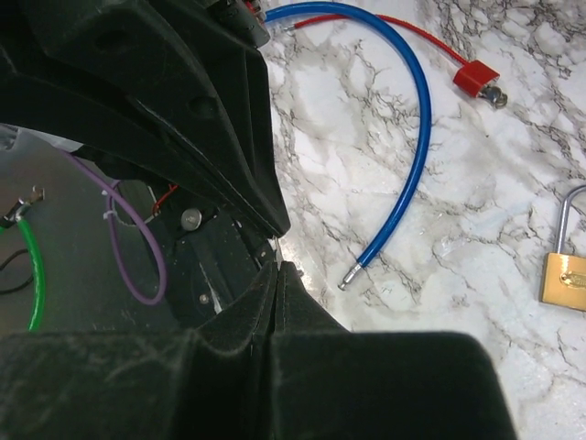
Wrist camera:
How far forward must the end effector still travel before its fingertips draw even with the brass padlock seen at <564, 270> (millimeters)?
Approximately 84 millimeters
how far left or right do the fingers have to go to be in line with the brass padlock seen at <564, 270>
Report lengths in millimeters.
Right: 240 millimeters
